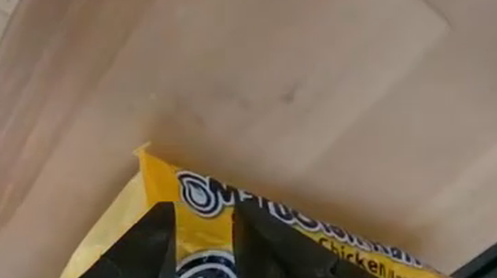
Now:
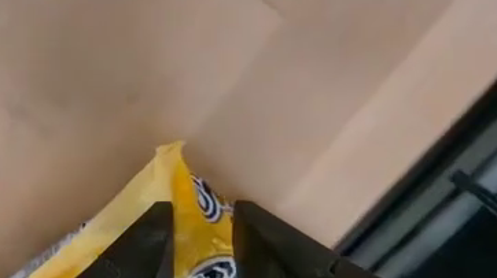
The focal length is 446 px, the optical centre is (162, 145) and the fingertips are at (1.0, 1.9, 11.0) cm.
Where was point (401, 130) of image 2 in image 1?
out of view
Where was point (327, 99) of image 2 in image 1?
[479, 116]
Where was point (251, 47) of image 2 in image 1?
[411, 55]
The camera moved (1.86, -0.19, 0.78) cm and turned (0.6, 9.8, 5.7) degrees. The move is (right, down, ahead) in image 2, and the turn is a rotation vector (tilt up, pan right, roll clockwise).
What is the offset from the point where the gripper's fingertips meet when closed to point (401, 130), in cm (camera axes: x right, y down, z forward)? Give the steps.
Same point in image 1: out of view, so can't triangulate
Depth ≈ 15.2 cm
Right of the camera = (x - centre x) × depth / focal length = (401 - 162) × 15.2 / 446 = 8.1 cm
Down from the camera = (y - centre y) × depth / focal length = (130 - 145) × 15.2 / 446 = -0.5 cm
From the fingertips = (right, down, depth) - fingertips = (8.1, -0.5, 15.2) - (1.0, 1.9, 11.0) = (7.1, -2.4, 4.2) cm
Between the fingers? no
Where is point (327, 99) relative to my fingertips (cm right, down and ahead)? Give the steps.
Same point in image 1: (479, 116)
Lens distortion: too large to triangulate
Depth ≈ 13.4 cm
Right of the camera = (x - centre x) × depth / focal length = (327 - 162) × 13.4 / 446 = 5.0 cm
Down from the camera = (y - centre y) × depth / focal length = (99 - 145) × 13.4 / 446 = -1.4 cm
From the fingertips = (right, down, depth) - fingertips = (5.0, -1.4, 13.4) - (1.0, 1.9, 11.0) = (4.0, -3.3, 2.4) cm
Between the fingers? no
